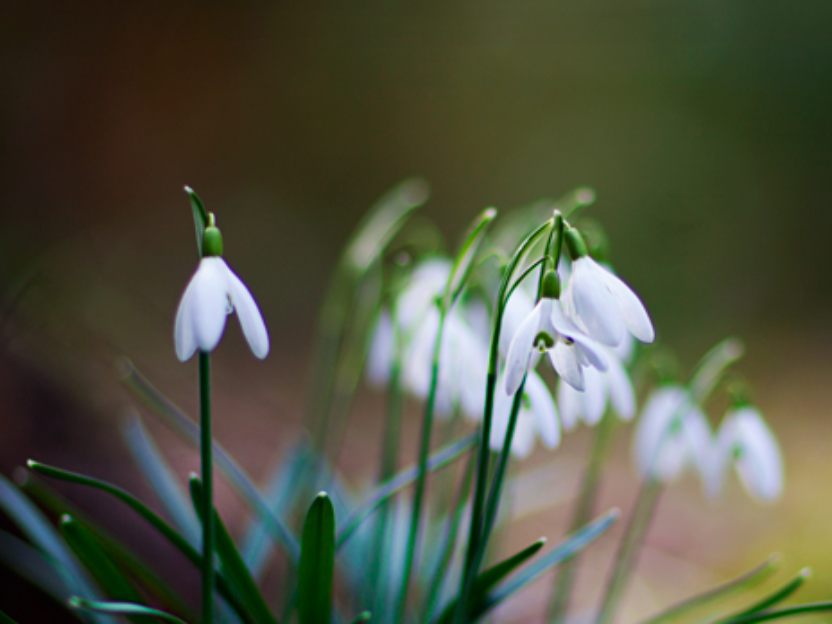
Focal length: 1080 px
Depth estimate for the flower stem seen at 207,585, please. Tell me briefly.

20.3cm or so.

From the camera, how far is the snowdrop flower seen at 216,305? Tell me briefly.

Roughly 18.9cm.

need distance the snowdrop flower seen at 216,305 to the flower stem seen at 207,585
Tell me briefly.

Straight line: 5.3cm.

